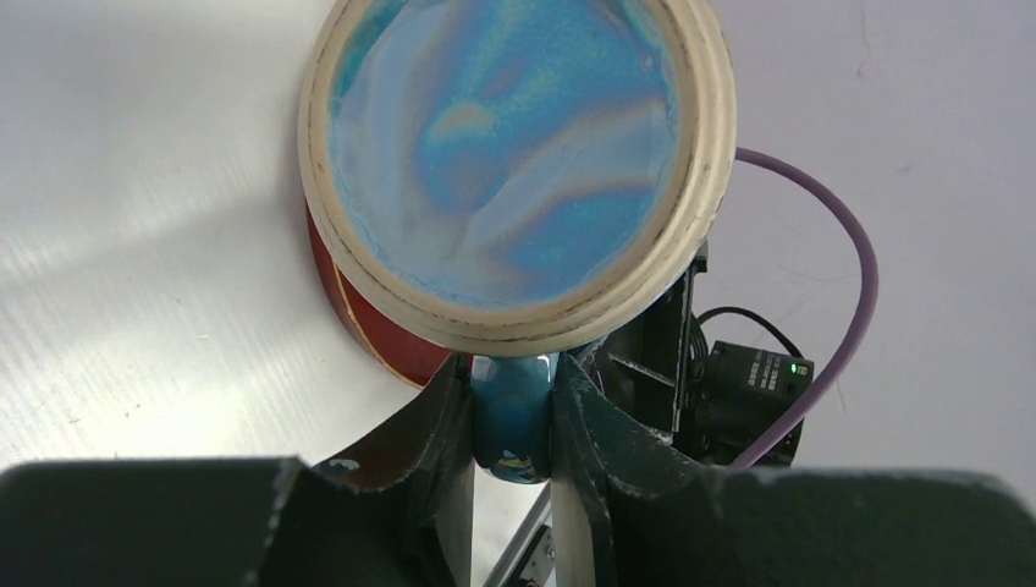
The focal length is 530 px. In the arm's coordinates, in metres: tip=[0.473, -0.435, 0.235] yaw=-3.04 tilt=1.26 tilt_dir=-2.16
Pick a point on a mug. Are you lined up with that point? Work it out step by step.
Mug: at (513, 160)
Going straight down, the gripper lands at: (134, 326)
Offset right in the picture ≈ -0.037 m, after correcting for the viewing angle (in raw pixels, the point is right of the landing spot)
Offset up in the picture ≈ 0.048 m
Picture right, in the arm's axes = (cos(yaw), sin(yaw)) = (cos(-3.04), sin(-3.04)) = (-0.995, -0.101)
Picture up, in the arm's axes = (-sin(yaw), cos(yaw)) = (0.101, -0.995)
Move = offset right · picture right + offset up · picture up = -0.037 · (-0.995, -0.101) + 0.048 · (0.101, -0.995) = (0.042, -0.044) m
Target = tip + move = (0.473, -0.435) + (0.042, -0.044) = (0.515, -0.479) m
Distance to move = √(0.042² + (-0.044)²) = 0.061 m
Lined up (within 0.02 m)? 0.061 ≥ 0.02, so no
